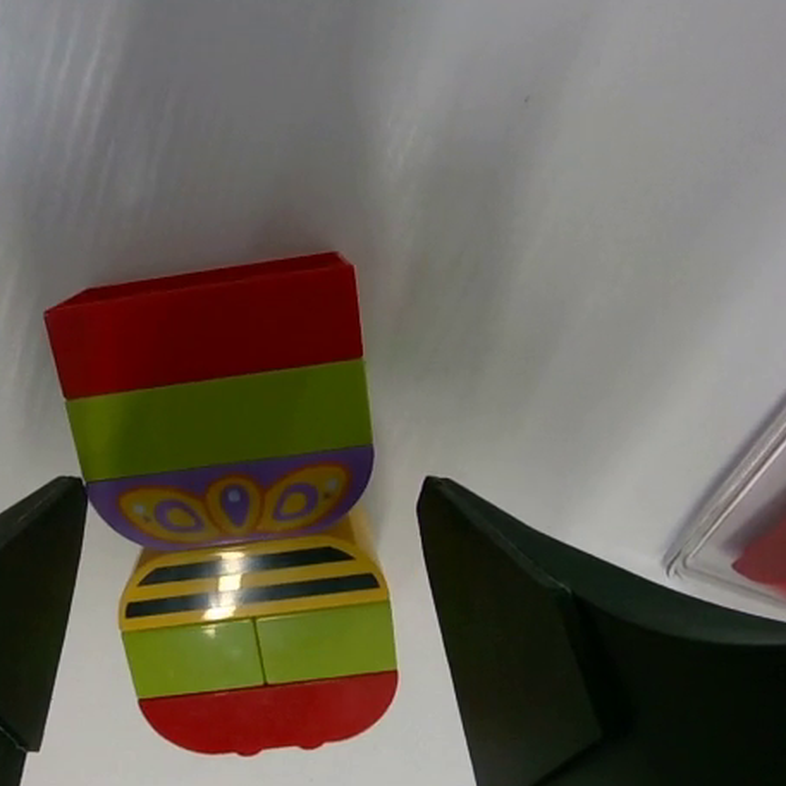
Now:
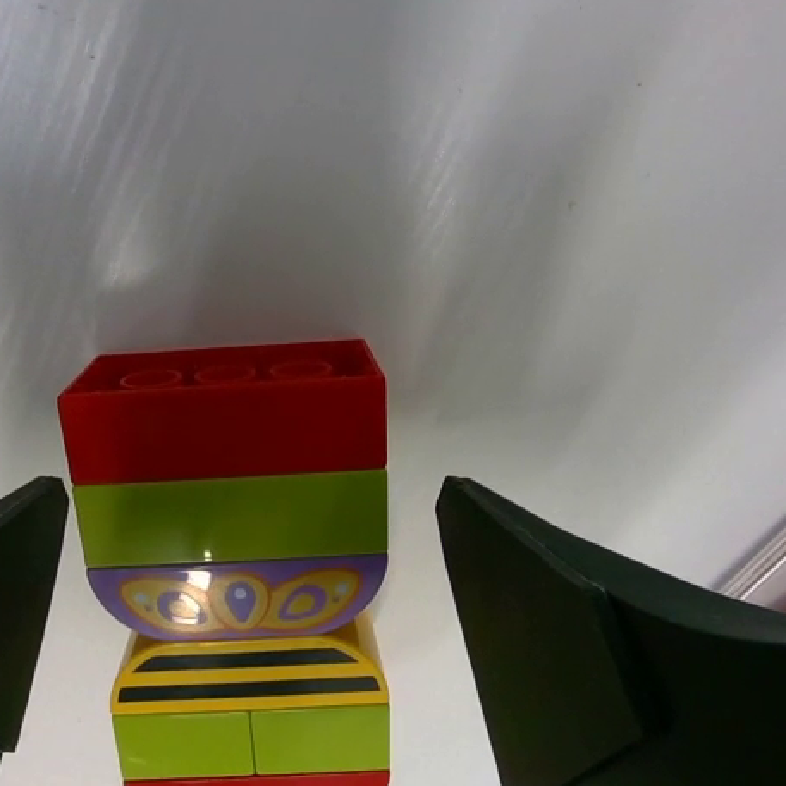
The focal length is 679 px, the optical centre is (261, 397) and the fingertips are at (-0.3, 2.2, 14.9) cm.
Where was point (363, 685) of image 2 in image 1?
[363, 583]
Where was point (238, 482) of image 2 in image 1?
[222, 383]
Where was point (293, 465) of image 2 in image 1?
[273, 361]
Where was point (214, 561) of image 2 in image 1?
[206, 465]
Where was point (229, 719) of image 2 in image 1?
[235, 628]
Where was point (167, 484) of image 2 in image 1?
[155, 390]
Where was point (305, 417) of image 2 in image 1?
[280, 312]
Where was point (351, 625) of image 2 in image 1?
[345, 521]
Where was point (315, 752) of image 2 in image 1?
[322, 656]
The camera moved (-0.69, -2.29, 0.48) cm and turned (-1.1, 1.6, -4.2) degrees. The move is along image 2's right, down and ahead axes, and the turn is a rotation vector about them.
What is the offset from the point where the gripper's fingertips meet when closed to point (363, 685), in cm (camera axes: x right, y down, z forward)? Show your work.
In image 1: (363, 583)
Lens distortion: small
Without the rotation = (363, 583) rotated by (1.1, -1.6, 4.2) degrees = (330, 575)
Disparity in y = 575 - 685 = -110 px
Pixels from centre = 575 - 397 = 178 px
Depth = (focal length * move down - pixels from centre * move ahead) / disparity = (679 * (-2.29) - 178 * 0.48) / (-110) = (-1554.91 - 85.44) / (-110) = -1640.35 / (-110) = 14.9 cm
Right of the camera = (x - centre x) * depth / focal length = (363 - 261) * 14.9 / 679 = 2.2 cm
Down from the camera = (y - centre y) * depth / focal length = (685 - 397) * 14.9 / 679 = 6.3 cm
Offset = (right, down, depth) - fingertips = (2.2, 6.3, 14.9) - (-0.3, 2.2, 14.9) = (2.5, 4.1, 0.0) cm
Between the fingers? no
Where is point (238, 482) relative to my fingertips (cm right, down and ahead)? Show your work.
In image 1: (222, 383)
Lens distortion: small
Without the rotation = (222, 383) rotated by (1.1, -1.6, 4.2) degrees = (205, 366)
Disparity in y = 366 - 482 = -116 px
Pixels from centre = 366 - 397 = -31 px
Depth = (focal length * move down - pixels from centre * move ahead) / disparity = (679 * (-2.29) - (-31) * 0.48) / (-116) = (-1554.91 - (-14.88)) / (-116) = -1540.03 / (-116) = 13.3 cm
Right of the camera = (x - centre x) * depth / focal length = (238 - 261) * 13.3 / 679 = -0.5 cm
Down from the camera = (y - centre y) * depth / focal length = (482 - 397) * 13.3 / 679 = 1.7 cm
Offset = (right, down, depth) - fingertips = (-0.5, 1.7, 13.3) - (-0.3, 2.2, 14.9) = (-0.2, -0.5, -1.6) cm
Between the fingers? maybe
